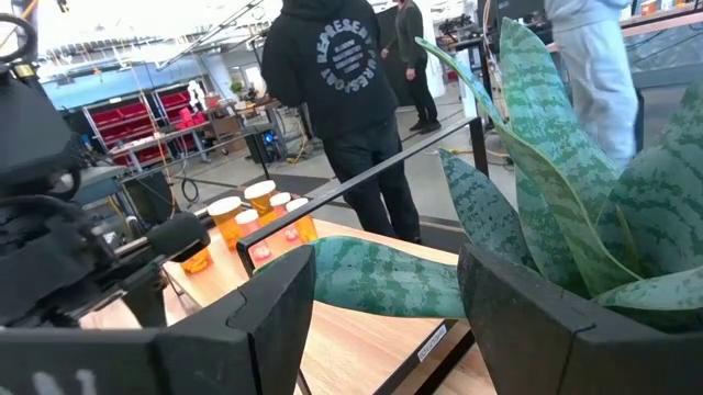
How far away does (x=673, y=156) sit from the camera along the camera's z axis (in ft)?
0.41

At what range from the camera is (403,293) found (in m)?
0.12

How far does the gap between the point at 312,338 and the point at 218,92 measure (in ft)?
17.06

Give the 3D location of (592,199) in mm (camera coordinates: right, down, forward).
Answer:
(103, 0, 155)

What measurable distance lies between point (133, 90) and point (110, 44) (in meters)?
0.57

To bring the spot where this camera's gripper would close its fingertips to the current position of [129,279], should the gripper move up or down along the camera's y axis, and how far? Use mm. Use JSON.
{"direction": "down", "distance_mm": 43}

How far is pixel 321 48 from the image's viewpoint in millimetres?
1207

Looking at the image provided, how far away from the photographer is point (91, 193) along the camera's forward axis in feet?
3.74

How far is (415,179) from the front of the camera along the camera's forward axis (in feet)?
10.12

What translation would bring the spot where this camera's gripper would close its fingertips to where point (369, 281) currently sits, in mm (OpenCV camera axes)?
(-6, 10, 16)

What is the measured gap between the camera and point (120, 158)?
445.0 cm

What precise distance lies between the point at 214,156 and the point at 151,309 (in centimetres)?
501.7

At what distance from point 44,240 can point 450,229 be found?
2095 mm

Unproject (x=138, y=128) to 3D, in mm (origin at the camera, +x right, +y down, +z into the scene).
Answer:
(-2801, -906, 4561)

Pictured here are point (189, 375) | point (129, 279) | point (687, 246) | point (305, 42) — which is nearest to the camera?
point (189, 375)

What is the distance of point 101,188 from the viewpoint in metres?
1.16

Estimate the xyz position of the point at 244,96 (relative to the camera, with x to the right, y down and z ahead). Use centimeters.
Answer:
(-152.3, -140.3, 483.7)

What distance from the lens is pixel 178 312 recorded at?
1.487 feet

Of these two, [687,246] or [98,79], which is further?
[98,79]

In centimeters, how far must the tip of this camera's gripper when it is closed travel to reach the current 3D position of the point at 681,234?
10.6

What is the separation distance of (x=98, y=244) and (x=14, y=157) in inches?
2.89

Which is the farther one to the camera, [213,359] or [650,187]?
[650,187]

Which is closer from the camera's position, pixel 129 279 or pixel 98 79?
pixel 129 279

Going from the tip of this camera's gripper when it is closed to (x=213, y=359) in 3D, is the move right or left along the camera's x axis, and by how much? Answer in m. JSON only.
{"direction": "left", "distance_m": 0.030}

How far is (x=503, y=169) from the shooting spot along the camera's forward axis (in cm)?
277.5

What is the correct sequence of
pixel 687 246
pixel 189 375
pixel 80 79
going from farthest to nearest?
pixel 80 79 → pixel 687 246 → pixel 189 375

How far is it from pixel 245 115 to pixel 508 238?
504.8 centimetres
